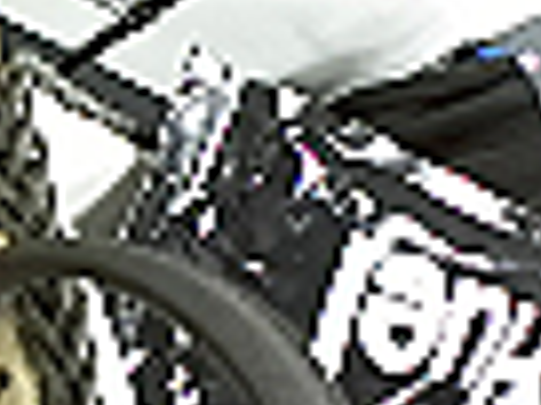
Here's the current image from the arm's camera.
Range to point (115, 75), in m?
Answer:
The camera is 1.79 meters from point (115, 75).
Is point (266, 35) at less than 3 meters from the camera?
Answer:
yep
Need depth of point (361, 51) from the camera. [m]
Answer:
Roughly 1.89 meters.
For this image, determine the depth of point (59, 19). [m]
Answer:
It's about 1.53 meters away.
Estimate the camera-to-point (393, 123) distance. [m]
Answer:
Maybe 1.71 meters.
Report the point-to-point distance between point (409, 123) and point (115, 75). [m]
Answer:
0.72 meters or so.
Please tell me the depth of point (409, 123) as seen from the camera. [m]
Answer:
1.70 meters from the camera.
